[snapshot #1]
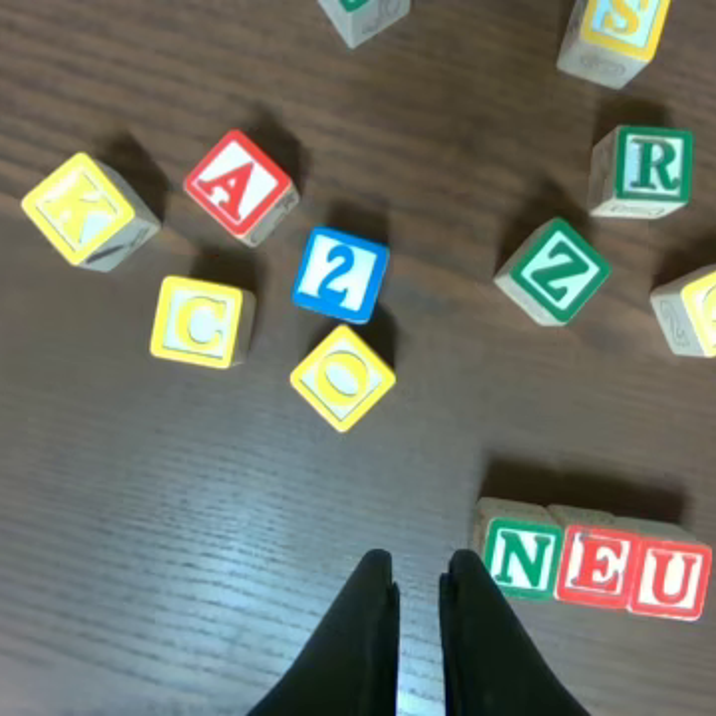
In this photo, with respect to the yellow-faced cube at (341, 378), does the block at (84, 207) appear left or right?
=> left
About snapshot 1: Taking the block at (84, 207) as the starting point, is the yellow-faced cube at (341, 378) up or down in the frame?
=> down
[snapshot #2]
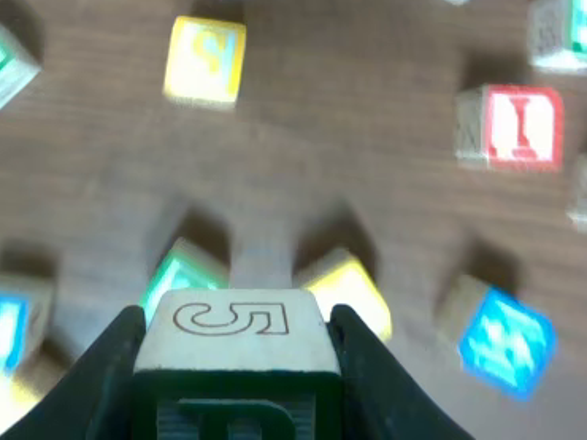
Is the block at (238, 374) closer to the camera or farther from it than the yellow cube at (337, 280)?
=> closer
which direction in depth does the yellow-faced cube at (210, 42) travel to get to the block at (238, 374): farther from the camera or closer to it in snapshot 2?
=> closer
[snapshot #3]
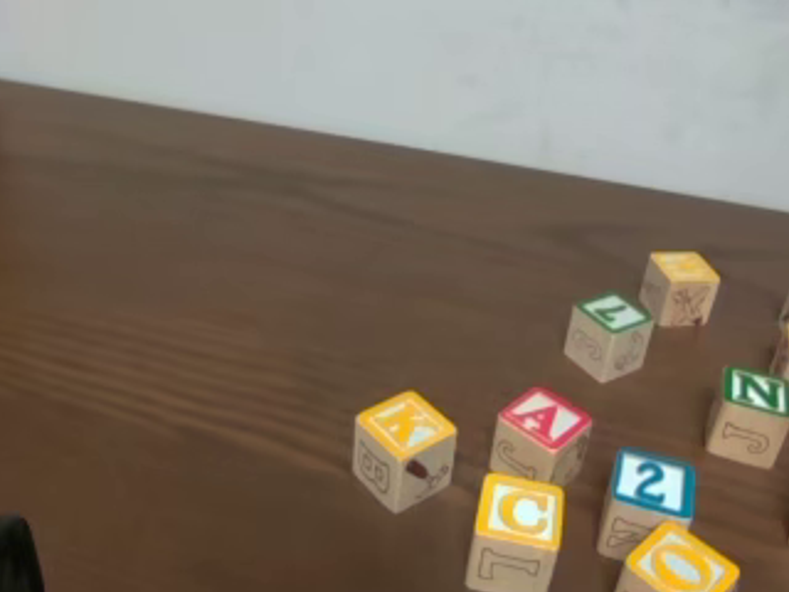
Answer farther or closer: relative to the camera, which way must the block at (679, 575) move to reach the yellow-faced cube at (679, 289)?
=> farther
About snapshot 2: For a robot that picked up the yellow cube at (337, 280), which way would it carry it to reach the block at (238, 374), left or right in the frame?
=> left
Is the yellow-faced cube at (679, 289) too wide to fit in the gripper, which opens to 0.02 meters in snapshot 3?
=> Yes
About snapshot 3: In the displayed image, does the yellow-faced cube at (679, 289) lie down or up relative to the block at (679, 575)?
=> up
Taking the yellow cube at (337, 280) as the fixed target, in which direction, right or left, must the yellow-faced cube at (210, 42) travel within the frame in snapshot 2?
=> right
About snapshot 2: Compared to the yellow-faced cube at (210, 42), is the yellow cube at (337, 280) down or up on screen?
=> down
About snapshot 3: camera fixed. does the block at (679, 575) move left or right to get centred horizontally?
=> left
